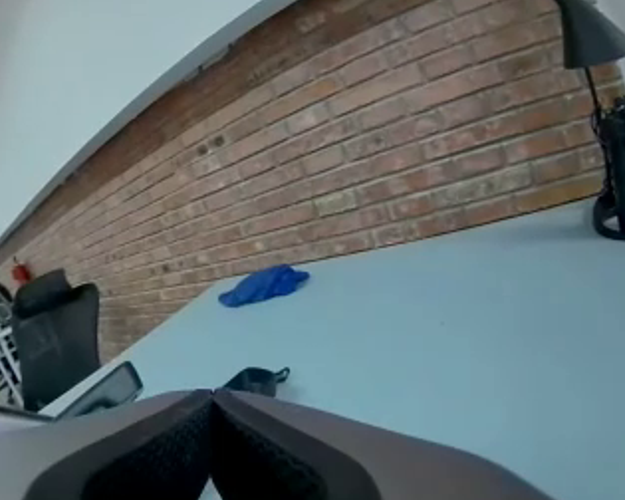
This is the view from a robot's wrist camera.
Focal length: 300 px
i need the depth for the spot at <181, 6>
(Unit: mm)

594

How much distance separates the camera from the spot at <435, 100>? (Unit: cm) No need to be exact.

67

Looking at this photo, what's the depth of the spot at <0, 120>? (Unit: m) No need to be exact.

0.97

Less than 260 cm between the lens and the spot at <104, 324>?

Yes

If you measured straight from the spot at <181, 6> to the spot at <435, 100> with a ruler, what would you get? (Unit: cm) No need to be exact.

67

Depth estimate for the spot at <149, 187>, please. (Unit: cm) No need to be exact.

100

